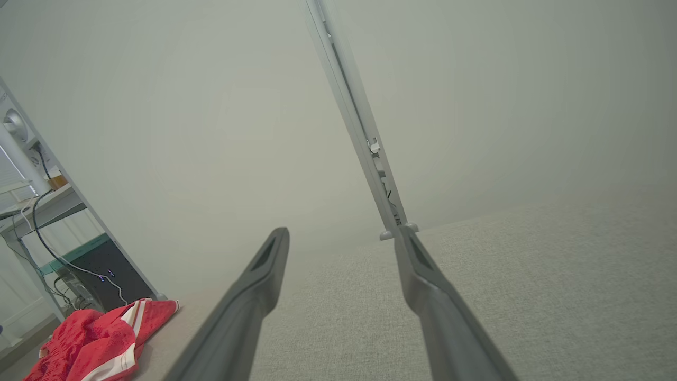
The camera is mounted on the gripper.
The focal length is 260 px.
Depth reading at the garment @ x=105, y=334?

39.9 centimetres

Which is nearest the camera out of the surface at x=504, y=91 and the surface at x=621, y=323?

The surface at x=621, y=323

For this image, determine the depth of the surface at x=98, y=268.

132.5 centimetres

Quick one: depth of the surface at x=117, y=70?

69.5 centimetres

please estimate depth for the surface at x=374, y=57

58.7 centimetres

